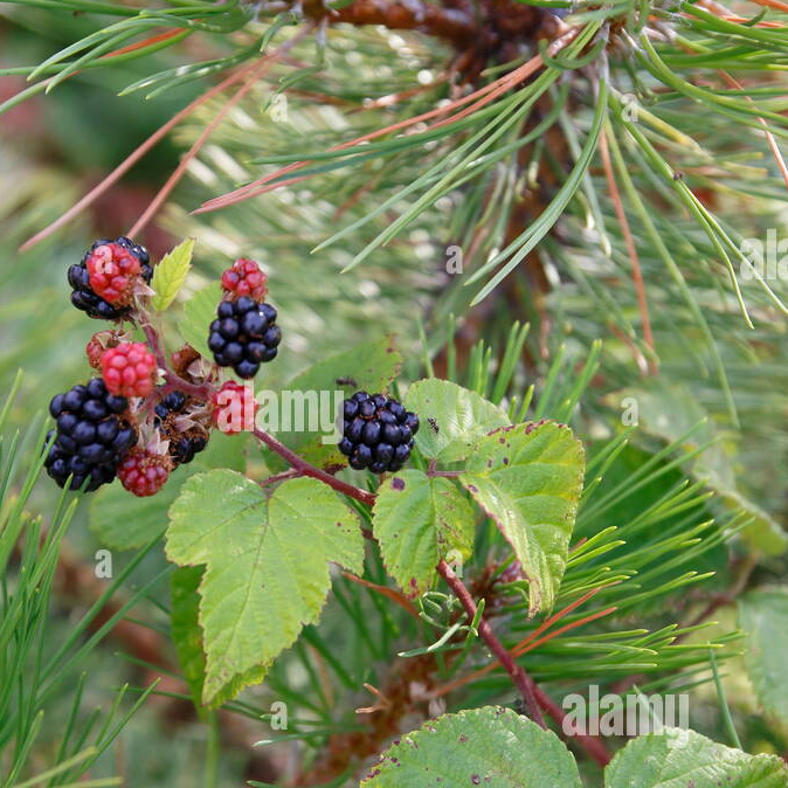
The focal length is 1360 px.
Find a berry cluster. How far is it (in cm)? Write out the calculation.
Location: (194, 403)
Endpoints: (54, 398), (416, 419)
Apparent size = √((416 - 54)² + (419 - 398)²) = 363 px
Actual size ≈ 6.3 cm
Depth = focal length · actual size / apparent size = 1360 · 6.3 / 363 = 23.6 cm
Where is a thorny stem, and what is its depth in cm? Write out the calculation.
Location: (467, 602)
Endpoints: (256, 426), (606, 761)
Apparent size = √((606 - 256)² + (761 - 426)²) = 484 px
Actual size ≈ 9.1 cm
Depth = focal length · actual size / apparent size = 1360 · 9.1 / 484 = 25.6 cm
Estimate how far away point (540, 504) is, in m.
0.238
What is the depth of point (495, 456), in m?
0.242
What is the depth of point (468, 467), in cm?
24.2
